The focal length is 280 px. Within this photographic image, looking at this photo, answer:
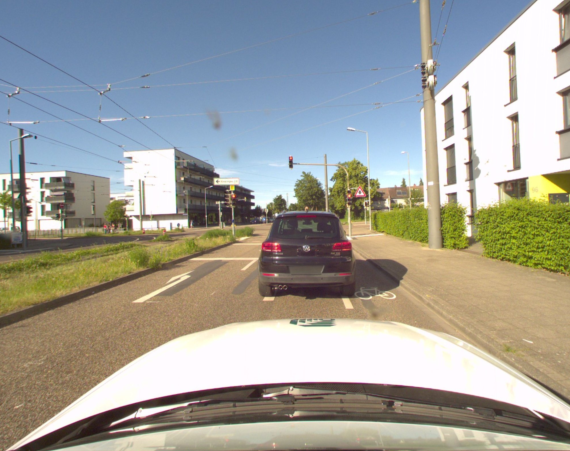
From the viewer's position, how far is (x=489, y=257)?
7.94 m

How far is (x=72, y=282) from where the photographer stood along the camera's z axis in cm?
678

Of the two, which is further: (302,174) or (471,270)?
(302,174)

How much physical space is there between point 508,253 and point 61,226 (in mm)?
77552

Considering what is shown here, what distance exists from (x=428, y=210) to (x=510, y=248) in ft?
12.0

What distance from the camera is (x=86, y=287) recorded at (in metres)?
6.35

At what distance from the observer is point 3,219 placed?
65.4 metres

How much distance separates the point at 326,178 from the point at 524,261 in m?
45.6

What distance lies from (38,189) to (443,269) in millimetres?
80720

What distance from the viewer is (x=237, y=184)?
1998cm

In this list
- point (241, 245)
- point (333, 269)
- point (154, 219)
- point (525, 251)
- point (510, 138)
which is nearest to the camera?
point (333, 269)

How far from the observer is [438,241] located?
1017 centimetres

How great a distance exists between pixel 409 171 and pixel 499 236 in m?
25.0

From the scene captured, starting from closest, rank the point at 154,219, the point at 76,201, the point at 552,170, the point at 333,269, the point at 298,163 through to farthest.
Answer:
the point at 333,269 < the point at 552,170 < the point at 298,163 < the point at 154,219 < the point at 76,201

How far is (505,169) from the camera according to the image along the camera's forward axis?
11.3 metres

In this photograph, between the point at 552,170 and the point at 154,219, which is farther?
the point at 154,219

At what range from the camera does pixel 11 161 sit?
23428 mm

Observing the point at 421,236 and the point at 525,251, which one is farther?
the point at 421,236

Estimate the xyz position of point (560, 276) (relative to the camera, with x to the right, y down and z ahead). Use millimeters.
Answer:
(5599, 1022, 5201)

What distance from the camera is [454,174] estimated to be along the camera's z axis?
15.7 meters

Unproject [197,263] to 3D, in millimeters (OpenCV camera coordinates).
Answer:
(-2836, 1232, 9588)

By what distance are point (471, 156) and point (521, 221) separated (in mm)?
9543

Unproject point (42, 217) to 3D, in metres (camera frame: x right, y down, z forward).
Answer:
(-51.29, -1.97, 64.07)
